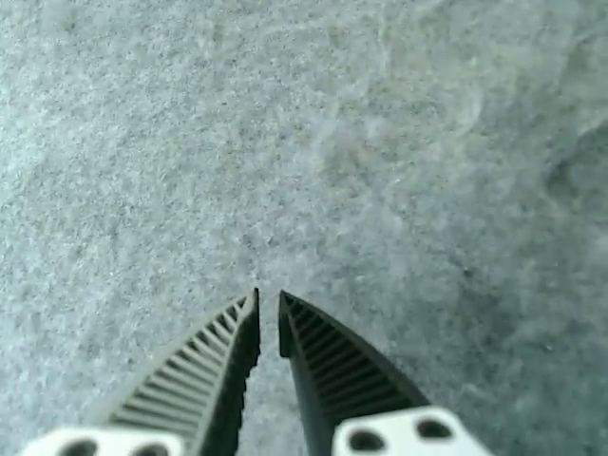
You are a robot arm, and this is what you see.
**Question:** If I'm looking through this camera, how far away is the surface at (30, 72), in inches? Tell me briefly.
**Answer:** The surface at (30, 72) has a depth from the camera of 8.3in.

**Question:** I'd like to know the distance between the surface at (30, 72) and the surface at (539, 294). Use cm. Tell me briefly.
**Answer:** The segment joining the surface at (30, 72) and the surface at (539, 294) has a length of 23.9cm.

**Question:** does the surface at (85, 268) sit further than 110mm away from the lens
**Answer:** Yes

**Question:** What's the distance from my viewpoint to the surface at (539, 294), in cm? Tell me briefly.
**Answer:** The camera is separated from the surface at (539, 294) by 12.3cm.

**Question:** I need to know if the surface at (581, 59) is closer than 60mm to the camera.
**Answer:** No

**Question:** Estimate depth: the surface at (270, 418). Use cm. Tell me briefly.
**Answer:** The surface at (270, 418) lies at roughly 14.0cm from the camera.

